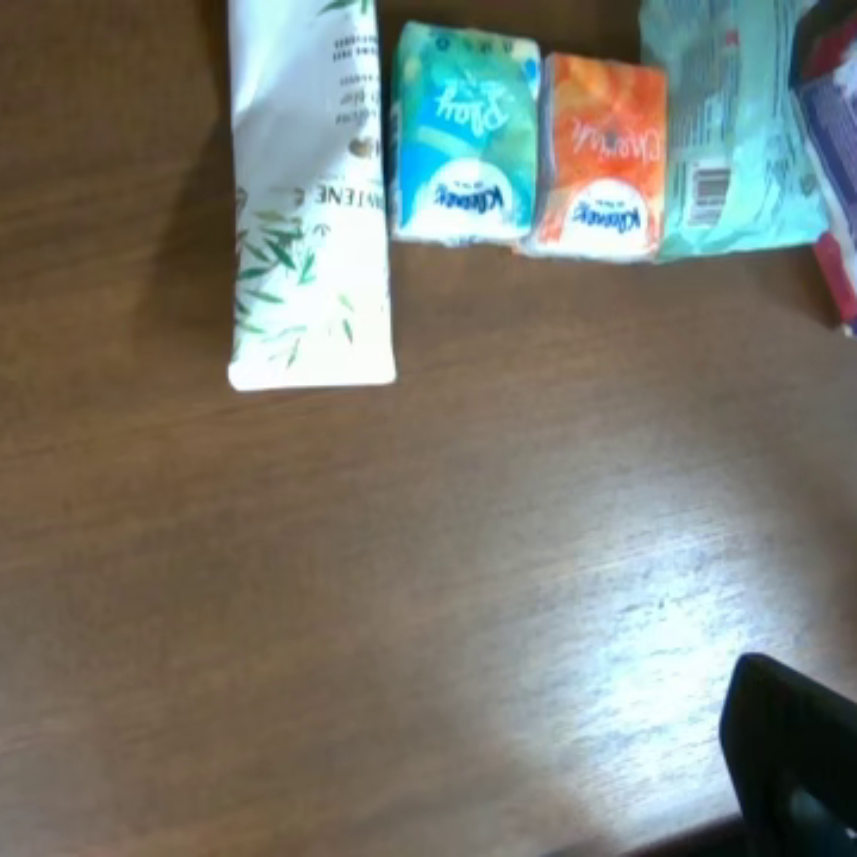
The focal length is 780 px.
What's the z-distance of the orange carton near <601, 96> from the camera? Measure in meters.
Roughly 0.294m.
What translation, sideways and vertical only, points the jaws at the teal packet near <743, 205>? Measure in meters.
0.158m to the right and 0.018m up, then it's aligned.
How far should the end effector advance along its axis to be level with the teal packet near <743, 205>? Measure in meters.
Close to 0.245m.
how do i move the hand so it points straight at the orange carton near <601, 96>, left/right and up/down
Measure in meters.
I'd say 0.097m to the right and 0.058m up.
